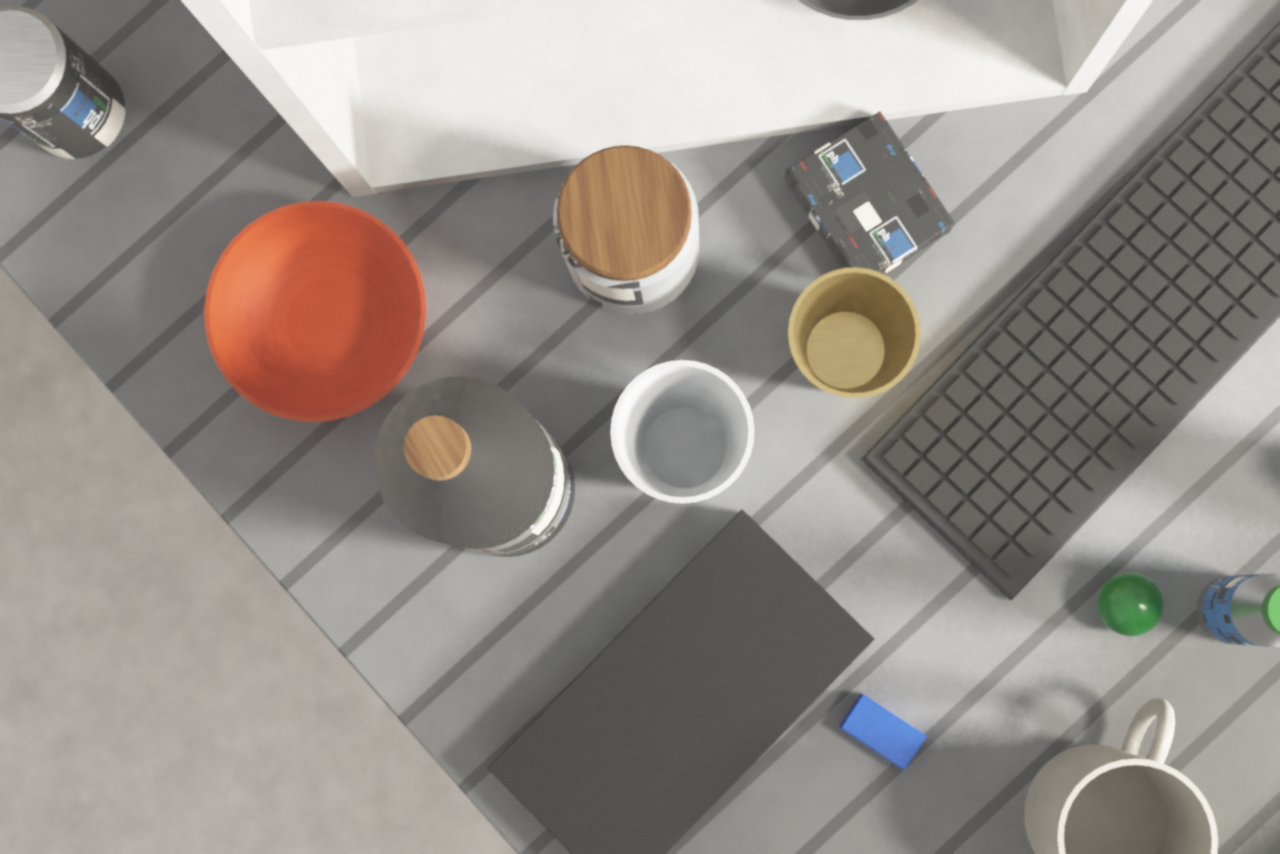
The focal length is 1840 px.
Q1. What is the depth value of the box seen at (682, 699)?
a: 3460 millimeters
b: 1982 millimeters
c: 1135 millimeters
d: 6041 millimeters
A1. c

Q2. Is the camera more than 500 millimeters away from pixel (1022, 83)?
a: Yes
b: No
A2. a

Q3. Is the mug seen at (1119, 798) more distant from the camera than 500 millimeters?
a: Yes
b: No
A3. a

